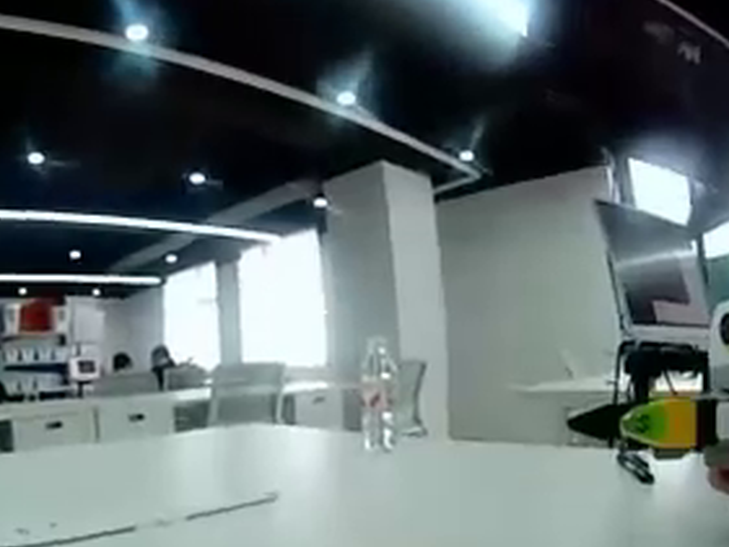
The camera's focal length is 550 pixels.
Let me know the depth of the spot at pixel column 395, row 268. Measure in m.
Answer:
Around 4.52 meters.
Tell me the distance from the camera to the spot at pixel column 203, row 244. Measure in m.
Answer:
Around 5.89 meters.
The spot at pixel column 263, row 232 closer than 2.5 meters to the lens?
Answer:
No.
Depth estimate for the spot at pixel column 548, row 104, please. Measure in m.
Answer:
Around 3.93 meters.
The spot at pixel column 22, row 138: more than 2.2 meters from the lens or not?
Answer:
Yes.
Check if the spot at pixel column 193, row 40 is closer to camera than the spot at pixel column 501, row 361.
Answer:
Yes.
